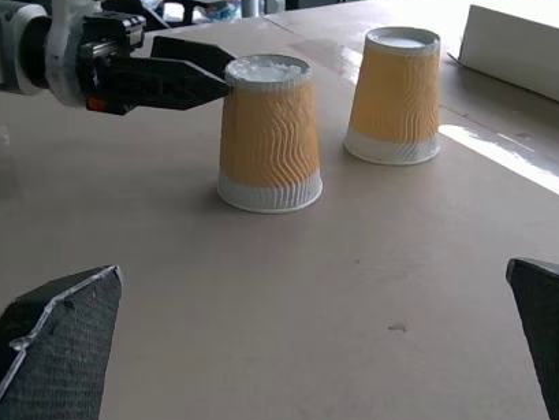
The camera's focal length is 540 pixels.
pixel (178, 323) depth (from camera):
276 mm
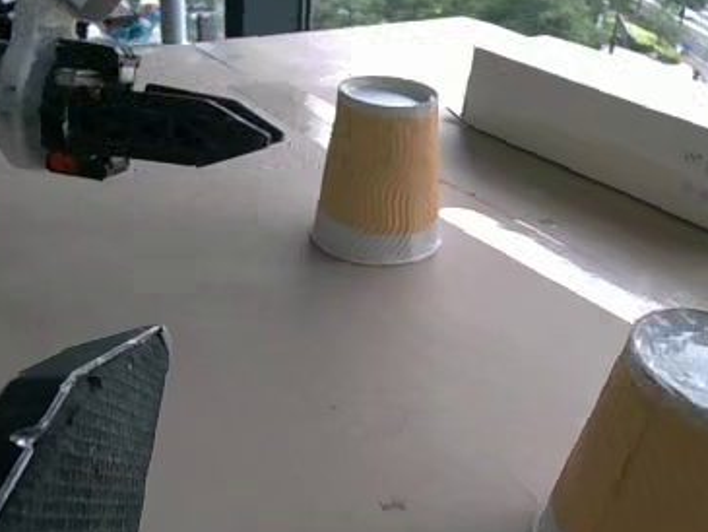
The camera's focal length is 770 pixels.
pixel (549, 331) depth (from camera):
370 mm
